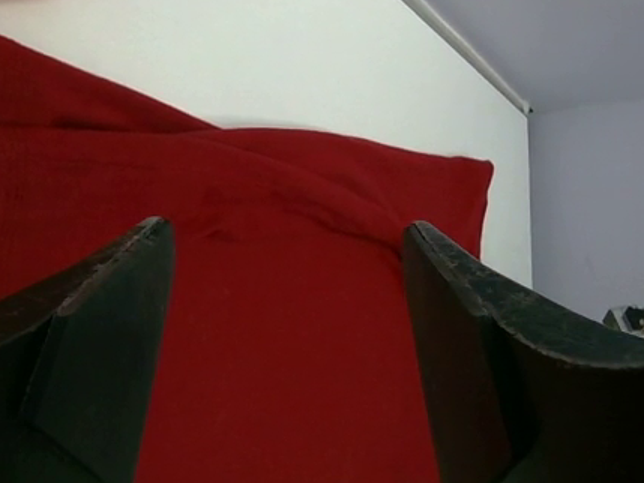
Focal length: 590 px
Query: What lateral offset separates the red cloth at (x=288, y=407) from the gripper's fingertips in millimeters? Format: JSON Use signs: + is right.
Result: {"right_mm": -11}
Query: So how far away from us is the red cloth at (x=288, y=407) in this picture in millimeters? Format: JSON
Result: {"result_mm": 422}
